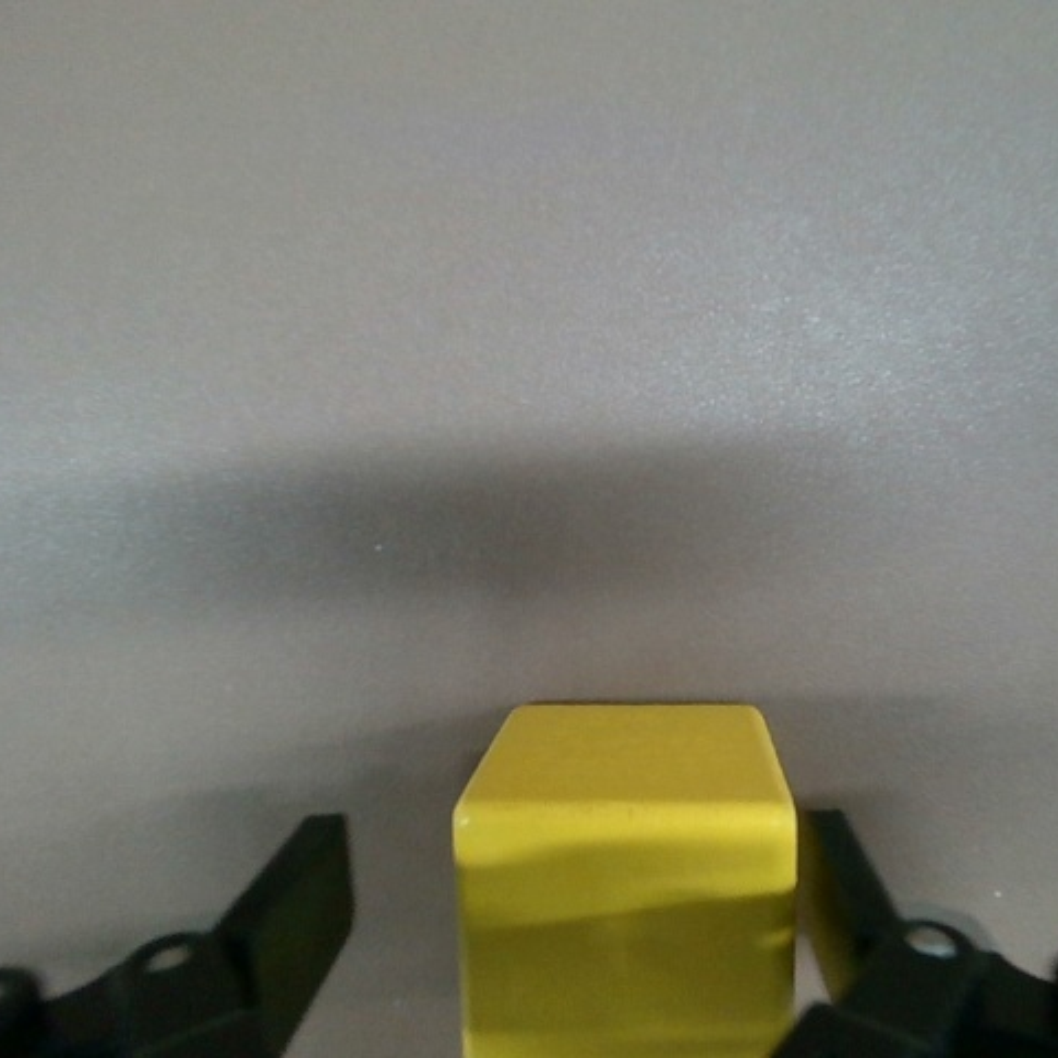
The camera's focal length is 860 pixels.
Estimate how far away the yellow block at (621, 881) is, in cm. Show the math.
Real size ≈ 5.2 cm
Opposite edges: (459, 881), (794, 881)
Size in pixels = 794 − 459 = 335 px
Depth = focal length × real size ÷ size in pixels = 860 × 5.2 ÷ 335 = 13.3 cm
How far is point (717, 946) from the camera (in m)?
0.132
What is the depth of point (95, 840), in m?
0.187
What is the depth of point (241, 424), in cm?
17.6
